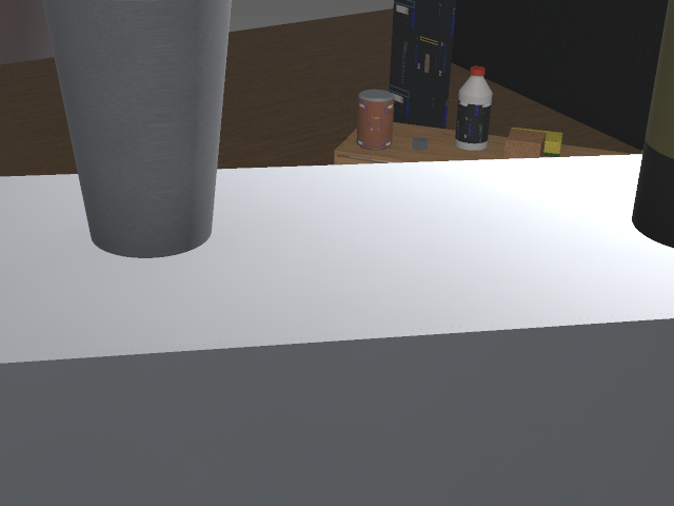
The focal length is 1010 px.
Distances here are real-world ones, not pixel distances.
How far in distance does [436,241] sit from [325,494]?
0.121 metres

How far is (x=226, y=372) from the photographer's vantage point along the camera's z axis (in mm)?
363

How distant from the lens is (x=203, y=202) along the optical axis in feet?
1.394

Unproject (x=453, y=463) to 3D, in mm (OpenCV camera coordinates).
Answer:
(46, 84, 400)

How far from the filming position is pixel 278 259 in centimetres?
42.4

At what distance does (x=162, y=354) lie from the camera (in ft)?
1.167

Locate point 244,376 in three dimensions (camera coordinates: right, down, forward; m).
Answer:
(-0.033, 0.045, 0.366)

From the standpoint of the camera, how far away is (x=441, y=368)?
1.244ft

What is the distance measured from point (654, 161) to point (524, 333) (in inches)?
4.66

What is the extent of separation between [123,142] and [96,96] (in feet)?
0.067

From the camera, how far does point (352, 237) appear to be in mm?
446

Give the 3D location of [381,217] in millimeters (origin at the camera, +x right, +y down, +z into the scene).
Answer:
(21, -16, 467)

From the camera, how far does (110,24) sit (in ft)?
1.211

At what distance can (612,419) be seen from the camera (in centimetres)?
40.5

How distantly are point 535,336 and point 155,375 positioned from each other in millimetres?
142

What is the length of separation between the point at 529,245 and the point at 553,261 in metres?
0.018

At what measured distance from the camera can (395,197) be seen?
19.25 inches
